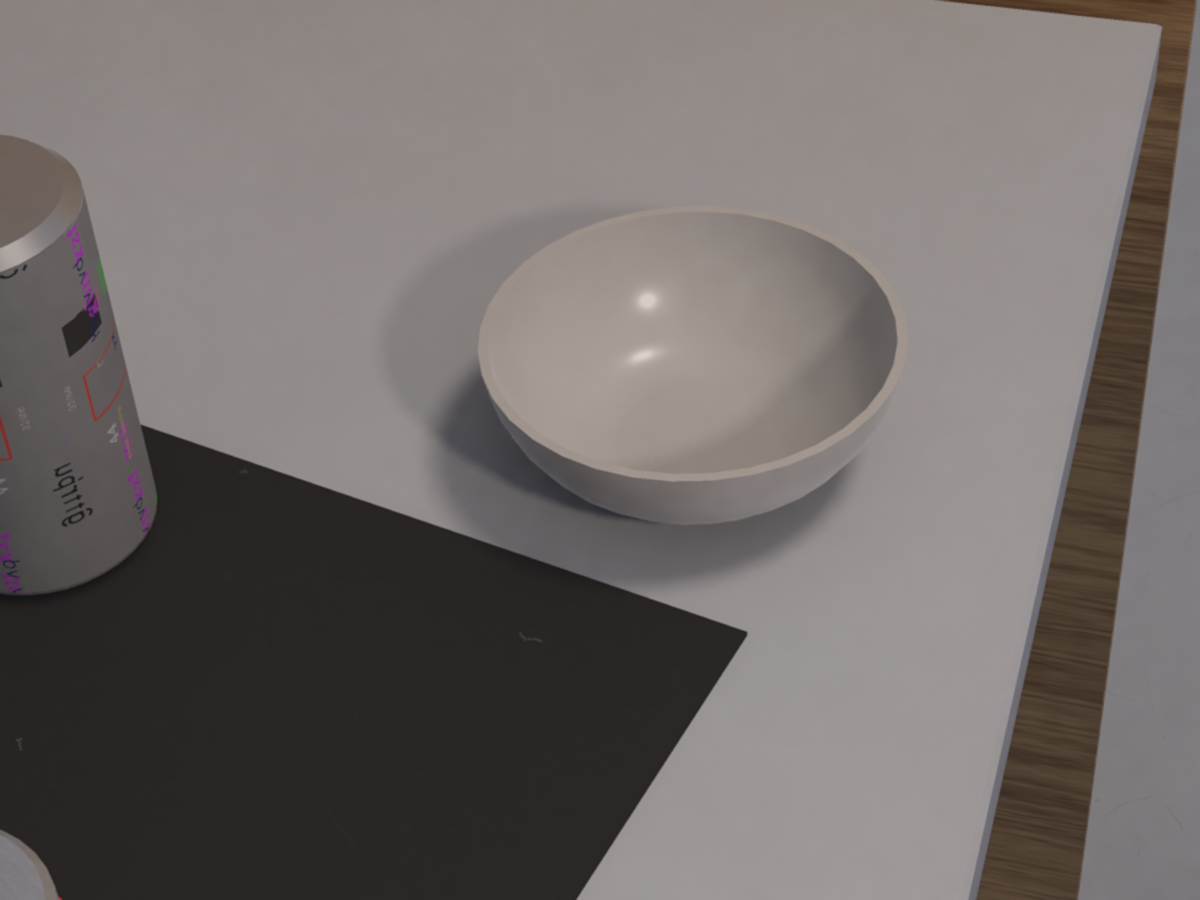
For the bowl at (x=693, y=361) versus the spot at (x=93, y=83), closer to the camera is the bowl at (x=693, y=361).
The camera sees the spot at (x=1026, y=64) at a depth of 34.7 in.
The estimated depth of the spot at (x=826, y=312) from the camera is 29.2 in.
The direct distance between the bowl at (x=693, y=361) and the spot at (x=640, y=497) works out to 3.9 in.
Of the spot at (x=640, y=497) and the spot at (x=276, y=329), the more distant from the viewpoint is the spot at (x=276, y=329).
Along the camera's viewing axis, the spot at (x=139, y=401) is 30.2 in out.
